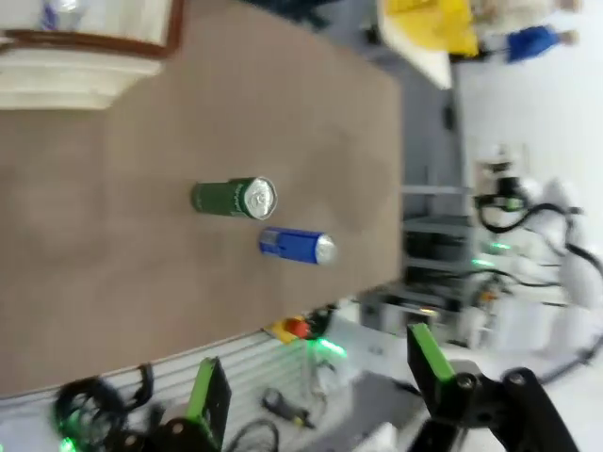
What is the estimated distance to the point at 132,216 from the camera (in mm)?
429

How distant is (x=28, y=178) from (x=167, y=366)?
1.480 ft

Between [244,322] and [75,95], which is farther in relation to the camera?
[244,322]

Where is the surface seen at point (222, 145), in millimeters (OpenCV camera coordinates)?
(-120, -144, 539)

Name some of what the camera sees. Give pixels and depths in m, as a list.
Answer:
- green can (231, 198): 0.429 m
- blue can (297, 245): 0.555 m

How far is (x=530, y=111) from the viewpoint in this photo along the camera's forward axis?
3.067 m

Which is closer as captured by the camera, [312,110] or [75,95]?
[75,95]

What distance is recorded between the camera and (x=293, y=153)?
0.681 metres

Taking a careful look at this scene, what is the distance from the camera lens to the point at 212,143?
52.4 cm

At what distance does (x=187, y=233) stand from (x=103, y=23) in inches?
12.78

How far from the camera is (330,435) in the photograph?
3.243 ft

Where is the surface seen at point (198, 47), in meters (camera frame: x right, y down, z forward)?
(-0.154, -0.295, 0.471)

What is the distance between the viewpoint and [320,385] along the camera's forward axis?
88.3 cm

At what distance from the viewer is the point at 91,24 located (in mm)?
283

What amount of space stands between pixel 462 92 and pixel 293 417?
160.46 inches

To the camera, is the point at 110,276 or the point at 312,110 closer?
the point at 110,276

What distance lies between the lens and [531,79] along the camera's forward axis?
9.690ft

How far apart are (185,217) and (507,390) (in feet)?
1.580
